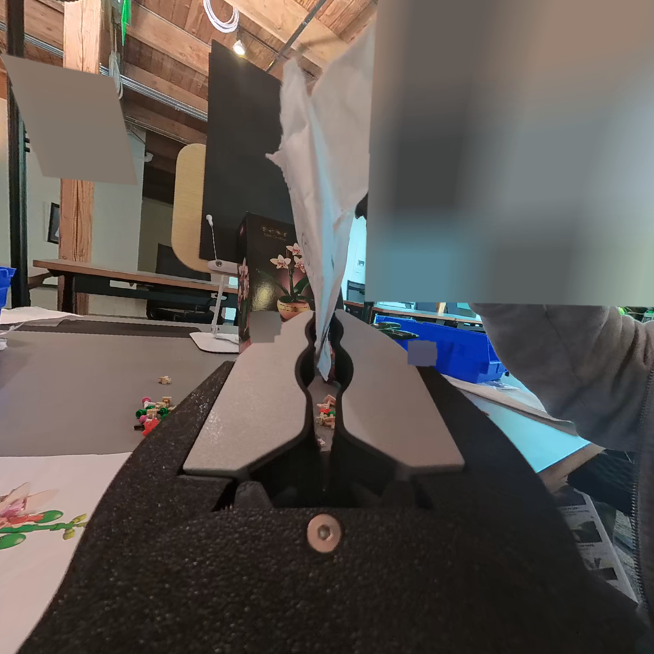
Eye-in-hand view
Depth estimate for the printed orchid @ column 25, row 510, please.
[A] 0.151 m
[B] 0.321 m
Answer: A
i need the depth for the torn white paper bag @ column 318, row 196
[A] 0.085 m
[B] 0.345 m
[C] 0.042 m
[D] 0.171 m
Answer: A
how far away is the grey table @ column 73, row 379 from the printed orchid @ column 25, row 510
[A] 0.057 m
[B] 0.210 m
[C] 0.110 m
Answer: B
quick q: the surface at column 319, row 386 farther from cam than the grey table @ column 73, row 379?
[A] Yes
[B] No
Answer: A
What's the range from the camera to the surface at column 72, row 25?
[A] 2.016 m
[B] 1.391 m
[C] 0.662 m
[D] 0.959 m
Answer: A
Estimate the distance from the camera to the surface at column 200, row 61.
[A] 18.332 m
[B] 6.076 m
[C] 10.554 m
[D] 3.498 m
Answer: D
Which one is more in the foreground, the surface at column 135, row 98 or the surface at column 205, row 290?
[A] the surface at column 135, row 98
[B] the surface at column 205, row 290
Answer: B
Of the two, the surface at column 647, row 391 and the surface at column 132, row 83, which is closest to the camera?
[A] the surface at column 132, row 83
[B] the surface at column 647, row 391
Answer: B
